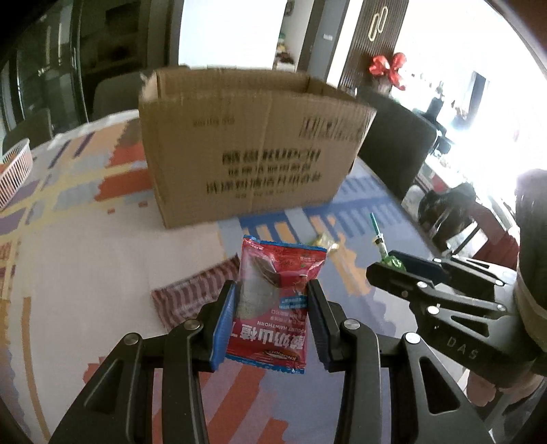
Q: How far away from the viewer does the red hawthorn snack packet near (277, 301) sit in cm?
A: 10.8 cm
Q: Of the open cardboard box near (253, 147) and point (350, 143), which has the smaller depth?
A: The open cardboard box near (253, 147)
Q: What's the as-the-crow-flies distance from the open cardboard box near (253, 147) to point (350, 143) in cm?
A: 11.2 cm
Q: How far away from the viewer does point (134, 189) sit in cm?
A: 25.2 cm
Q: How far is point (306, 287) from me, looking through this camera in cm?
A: 11.3 cm
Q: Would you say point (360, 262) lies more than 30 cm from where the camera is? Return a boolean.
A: False
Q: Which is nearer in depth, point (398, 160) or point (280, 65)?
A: Point (398, 160)
